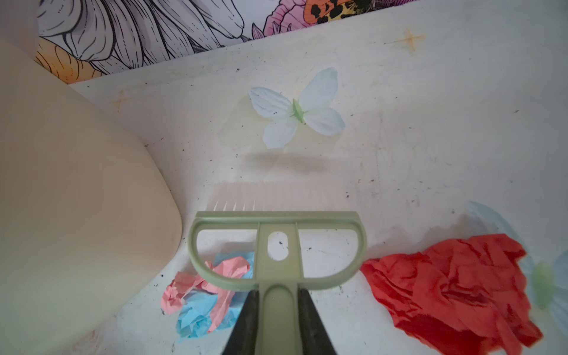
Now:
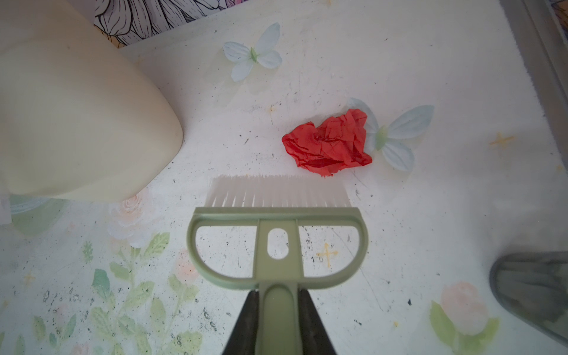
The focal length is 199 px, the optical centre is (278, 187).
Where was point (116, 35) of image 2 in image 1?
[90, 60]
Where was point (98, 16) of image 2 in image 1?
[62, 34]
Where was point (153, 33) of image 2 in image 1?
[146, 62]
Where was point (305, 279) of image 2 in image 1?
on the gripper
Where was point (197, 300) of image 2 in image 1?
out of view
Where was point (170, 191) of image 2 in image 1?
[156, 333]
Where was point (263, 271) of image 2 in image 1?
moved
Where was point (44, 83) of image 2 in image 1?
out of view
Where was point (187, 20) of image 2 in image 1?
[196, 50]
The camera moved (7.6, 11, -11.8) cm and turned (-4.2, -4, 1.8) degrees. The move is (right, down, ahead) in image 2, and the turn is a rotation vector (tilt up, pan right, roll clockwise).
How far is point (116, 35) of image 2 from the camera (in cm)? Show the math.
Same point in image 1: (90, 60)
Lens distortion: small, but non-square pixels can throw off triangulation
Depth ≈ 41.6 cm
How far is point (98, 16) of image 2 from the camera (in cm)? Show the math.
Same point in image 1: (62, 34)
Lens distortion: small, but non-square pixels can throw off triangulation
Depth ≈ 38.1 cm
